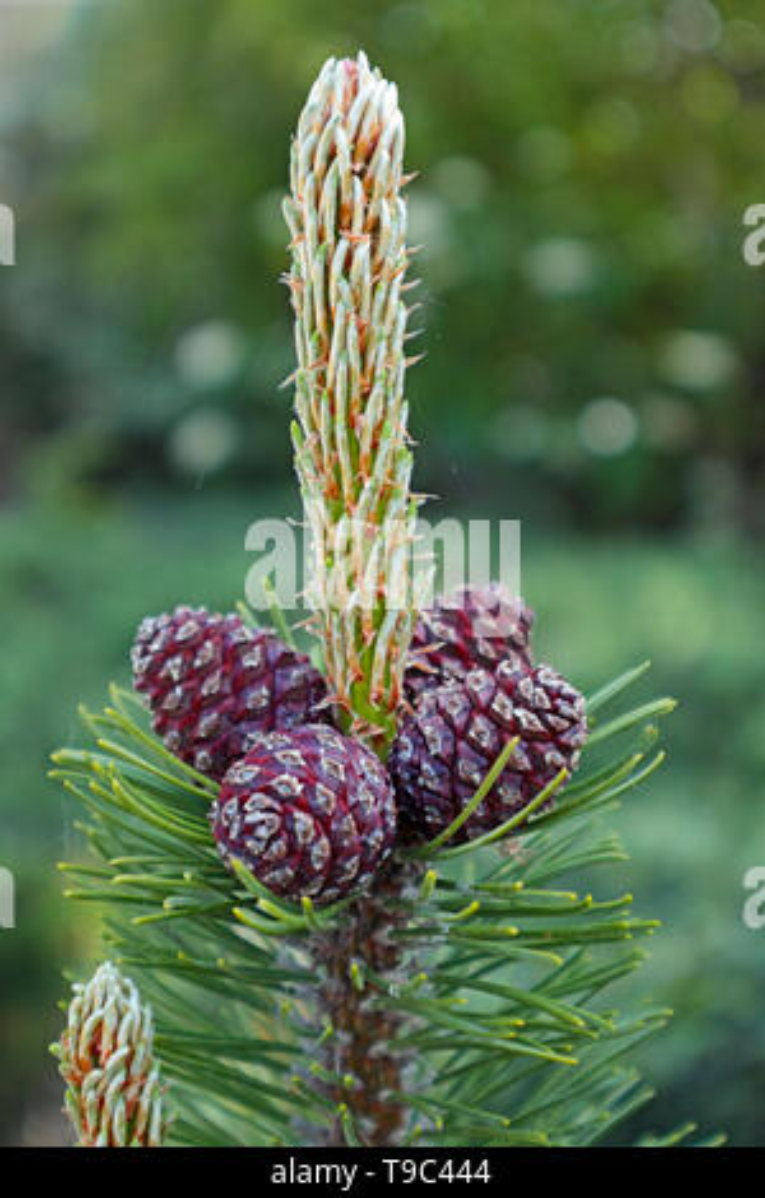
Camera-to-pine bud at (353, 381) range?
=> 27.4 centimetres
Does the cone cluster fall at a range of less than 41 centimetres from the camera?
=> yes
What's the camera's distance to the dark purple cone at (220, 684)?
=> 29.5 centimetres
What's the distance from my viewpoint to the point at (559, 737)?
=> 28.5 centimetres
